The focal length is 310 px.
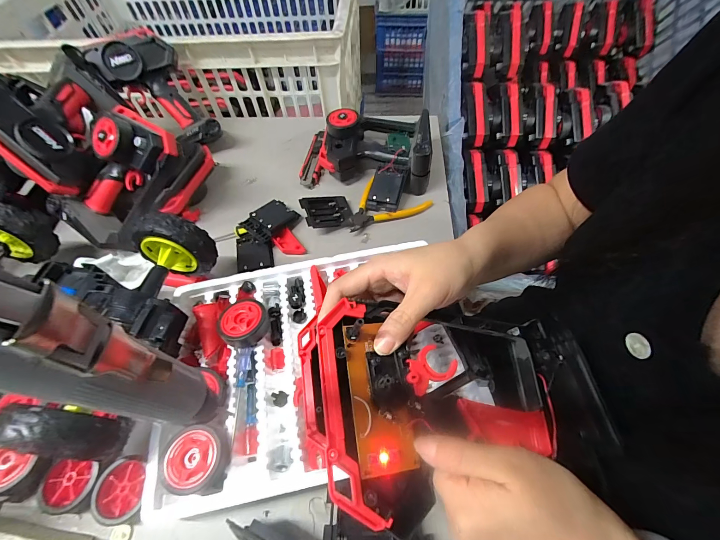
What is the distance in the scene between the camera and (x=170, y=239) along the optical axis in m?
0.355

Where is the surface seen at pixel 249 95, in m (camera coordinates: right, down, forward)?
(-0.234, -0.370, 0.664)

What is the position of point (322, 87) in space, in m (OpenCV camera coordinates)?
(-0.076, -0.375, 0.641)

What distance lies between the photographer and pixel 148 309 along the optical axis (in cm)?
31.5

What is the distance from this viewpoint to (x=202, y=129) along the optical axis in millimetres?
575

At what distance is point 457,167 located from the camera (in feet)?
2.160

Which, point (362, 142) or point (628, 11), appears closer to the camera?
point (362, 142)

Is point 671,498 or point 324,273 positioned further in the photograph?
point 324,273

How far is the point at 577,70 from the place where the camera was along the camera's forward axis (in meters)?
0.854

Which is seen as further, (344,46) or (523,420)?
(344,46)

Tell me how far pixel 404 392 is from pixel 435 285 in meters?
0.077

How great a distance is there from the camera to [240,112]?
0.697 meters

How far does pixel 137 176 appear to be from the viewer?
1.479 feet

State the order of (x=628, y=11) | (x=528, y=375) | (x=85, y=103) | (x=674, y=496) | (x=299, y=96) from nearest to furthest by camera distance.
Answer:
(x=674, y=496) → (x=528, y=375) → (x=85, y=103) → (x=299, y=96) → (x=628, y=11)

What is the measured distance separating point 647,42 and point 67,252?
56.06 inches

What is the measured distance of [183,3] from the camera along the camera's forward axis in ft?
3.394

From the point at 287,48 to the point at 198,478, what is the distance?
66.5 centimetres

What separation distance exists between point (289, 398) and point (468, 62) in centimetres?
75.4

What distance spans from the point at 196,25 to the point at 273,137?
0.828 metres

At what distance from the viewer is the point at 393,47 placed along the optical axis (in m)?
1.738

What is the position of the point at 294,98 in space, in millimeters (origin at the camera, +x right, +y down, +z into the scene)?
(-137, -361, 657)

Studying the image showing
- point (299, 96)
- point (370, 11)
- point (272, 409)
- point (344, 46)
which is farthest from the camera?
point (370, 11)

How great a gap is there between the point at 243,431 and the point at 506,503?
0.879 feet
